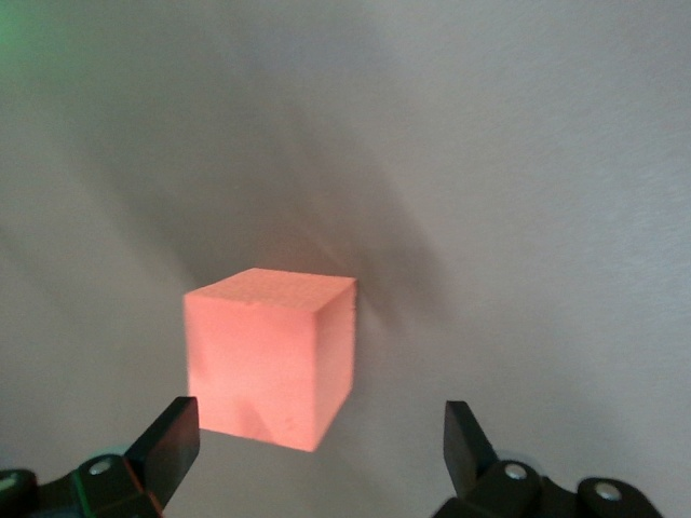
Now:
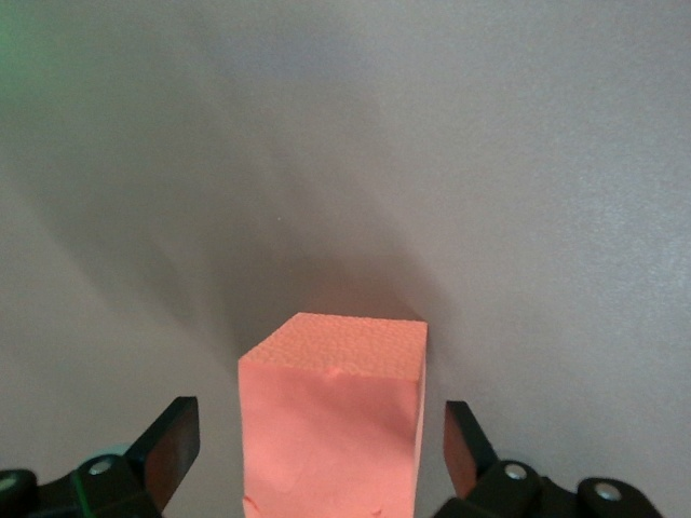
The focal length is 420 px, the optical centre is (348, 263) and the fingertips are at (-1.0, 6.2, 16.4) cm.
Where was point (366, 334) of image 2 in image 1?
[298, 283]
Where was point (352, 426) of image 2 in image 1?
[269, 346]
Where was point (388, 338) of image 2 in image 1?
[313, 286]
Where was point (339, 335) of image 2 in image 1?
[275, 283]
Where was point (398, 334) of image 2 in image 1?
[324, 284]
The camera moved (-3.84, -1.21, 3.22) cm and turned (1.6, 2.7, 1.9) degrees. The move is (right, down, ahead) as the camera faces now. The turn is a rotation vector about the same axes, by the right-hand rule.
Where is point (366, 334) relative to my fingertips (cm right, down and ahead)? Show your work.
Same point in image 1: (298, 283)
Lens distortion: small
Without the rotation = (298, 283) rotated by (-1.6, -2.7, -1.9) degrees = (279, 297)
Shift in x = 279 - 366 = -87 px
Pixels from centre = 279 - 348 = -69 px
Depth = (focal length * move right - pixels from centre * move ahead) / shift = (420 * (-3.84) - (-69) * 3.22) / (-87) = (-1612.8 - (-222.18)) / (-87) = -1390.62 / (-87) = 16.0 cm
Right of the camera = (x - centre x) * depth / focal length = (366 - 348) * 16.0 / 420 = 0.7 cm
Down from the camera = (y - centre y) * depth / focal length = (334 - 263) * 16.0 / 420 = 2.7 cm
From the fingertips = (right, down, depth) - fingertips = (0.7, 2.7, 16.0) - (-1.0, 6.2, 16.4) = (1.7, -3.5, -0.4) cm
Between the fingers? no
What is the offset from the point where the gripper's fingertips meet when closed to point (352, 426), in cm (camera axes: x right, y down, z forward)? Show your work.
Same point in image 1: (269, 346)
Lens distortion: small
Without the rotation = (269, 346) rotated by (-1.6, -2.7, -1.9) degrees = (251, 362)
Shift in x = 251 - 352 = -101 px
Pixels from centre = 251 - 348 = -97 px
Depth = (focal length * move right - pixels from centre * move ahead) / shift = (420 * (-3.84) - (-97) * 3.22) / (-101) = (-1612.8 - (-312.34)) / (-101) = -1300.46 / (-101) = 12.9 cm
Right of the camera = (x - centre x) * depth / focal length = (352 - 348) * 12.9 / 420 = 0.1 cm
Down from the camera = (y - centre y) * depth / focal length = (426 - 263) * 12.9 / 420 = 5.0 cm
From the fingertips = (right, down, depth) - fingertips = (0.1, 5.0, 12.9) - (-1.0, 6.2, 16.4) = (1.1, -1.2, -3.5) cm
Between the fingers? maybe
